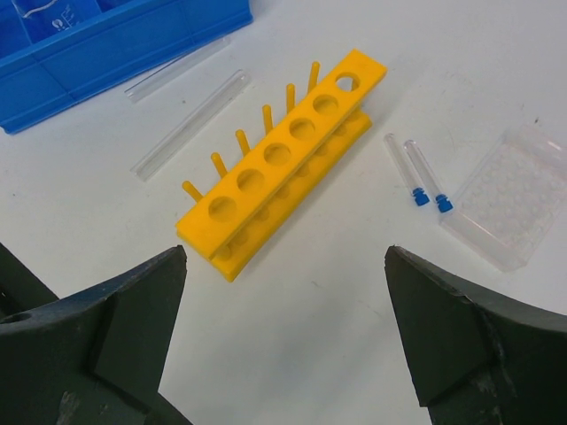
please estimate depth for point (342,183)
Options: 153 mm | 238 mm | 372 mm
372 mm

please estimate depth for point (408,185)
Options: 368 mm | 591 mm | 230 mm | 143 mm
368 mm

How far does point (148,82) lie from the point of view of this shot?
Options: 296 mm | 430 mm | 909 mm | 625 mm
430 mm

